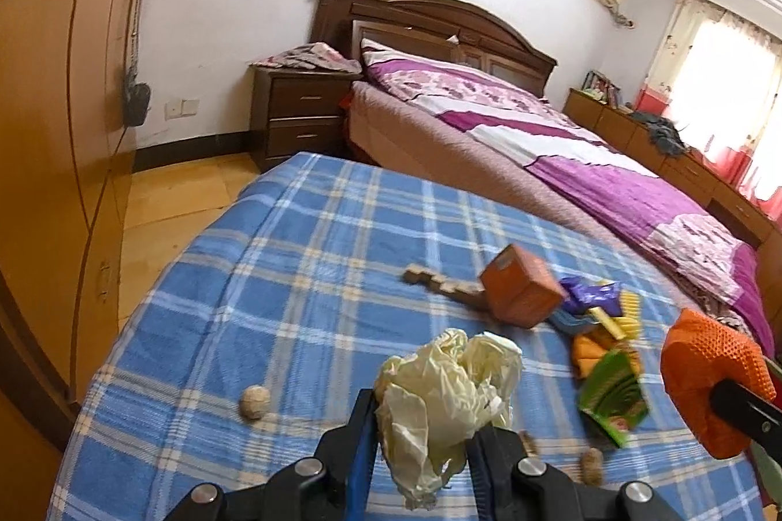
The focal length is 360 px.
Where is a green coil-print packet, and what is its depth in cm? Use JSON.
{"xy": [612, 395], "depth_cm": 23.6}
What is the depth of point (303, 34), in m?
1.34
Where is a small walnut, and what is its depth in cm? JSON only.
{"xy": [255, 402], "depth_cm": 17.0}
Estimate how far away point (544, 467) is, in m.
0.08
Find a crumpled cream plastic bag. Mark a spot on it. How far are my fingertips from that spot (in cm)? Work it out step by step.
Where the fingertips would meet: at (424, 401), depth ≈ 13.1 cm
Crumpled cream plastic bag: at (447, 390), depth ≈ 9.3 cm
Forward = object depth − fingertip depth = 9.3 − 13.1 = -3.8 cm
Right of the fingertips ≈ 0.6 cm
Down from the fingertips ≈ -1.3 cm
Straight-line distance = √(forward² + right² + down²) = √((-3.8)² + 0.6² + (-1.3)²) = 4.1 cm
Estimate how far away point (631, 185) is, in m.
1.24
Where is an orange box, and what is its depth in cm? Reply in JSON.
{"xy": [519, 286], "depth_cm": 25.4}
